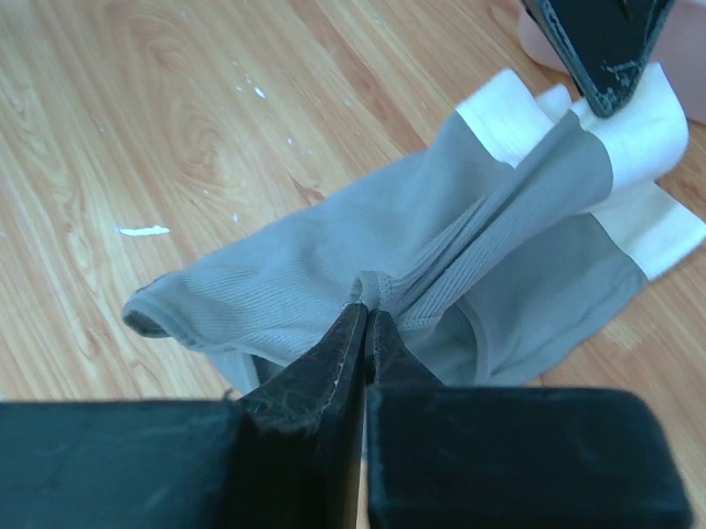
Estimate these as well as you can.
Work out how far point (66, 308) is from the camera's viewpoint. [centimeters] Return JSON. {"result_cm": 27.6}
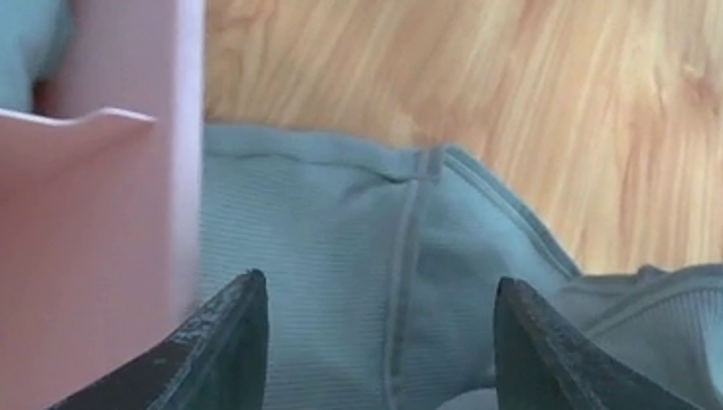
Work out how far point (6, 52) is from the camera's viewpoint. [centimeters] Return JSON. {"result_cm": 16.0}
